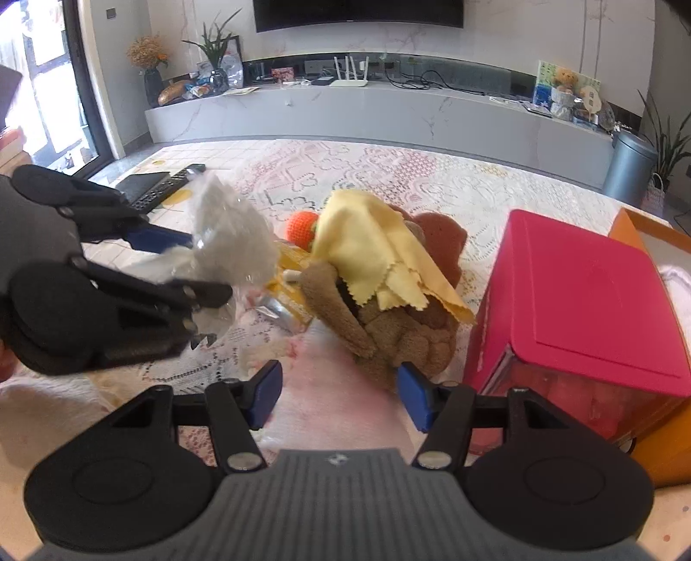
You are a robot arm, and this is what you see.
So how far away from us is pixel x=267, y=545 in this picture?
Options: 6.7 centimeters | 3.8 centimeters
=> 3.8 centimeters
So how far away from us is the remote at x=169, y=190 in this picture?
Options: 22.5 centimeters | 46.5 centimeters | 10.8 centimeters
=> 46.5 centimeters
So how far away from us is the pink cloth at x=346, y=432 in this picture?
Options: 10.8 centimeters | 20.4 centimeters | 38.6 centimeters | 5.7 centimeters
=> 20.4 centimeters
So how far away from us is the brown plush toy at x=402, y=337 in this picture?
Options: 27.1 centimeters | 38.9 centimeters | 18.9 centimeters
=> 18.9 centimeters
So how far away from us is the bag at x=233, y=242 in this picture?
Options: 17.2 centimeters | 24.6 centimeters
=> 17.2 centimeters
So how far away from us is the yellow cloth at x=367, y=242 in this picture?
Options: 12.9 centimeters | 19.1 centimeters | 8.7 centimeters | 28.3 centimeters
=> 19.1 centimeters
